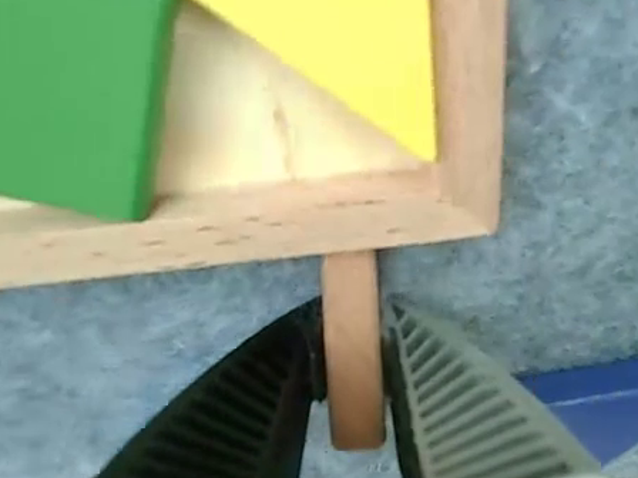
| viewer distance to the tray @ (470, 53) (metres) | 0.083 |
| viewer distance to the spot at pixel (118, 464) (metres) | 0.086 |
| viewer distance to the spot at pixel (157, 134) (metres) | 0.089 |
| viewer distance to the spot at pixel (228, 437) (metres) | 0.094 |
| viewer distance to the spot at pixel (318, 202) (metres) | 0.098 |
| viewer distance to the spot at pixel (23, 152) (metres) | 0.088 |
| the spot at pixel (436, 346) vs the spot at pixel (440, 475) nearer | spot at pixel (440, 475) |
